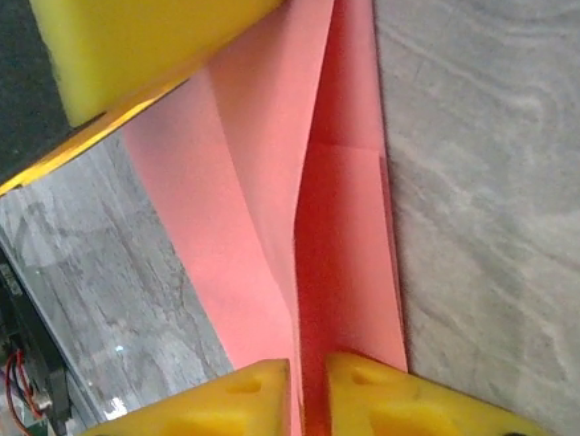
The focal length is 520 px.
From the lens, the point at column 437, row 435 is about 0.07 metres away.
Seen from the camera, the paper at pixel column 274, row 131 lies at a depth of 0.09 metres.
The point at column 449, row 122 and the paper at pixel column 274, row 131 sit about 0.03 metres from each other.
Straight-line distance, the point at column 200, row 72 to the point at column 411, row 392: 0.07 metres.
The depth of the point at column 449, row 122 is 0.07 metres.
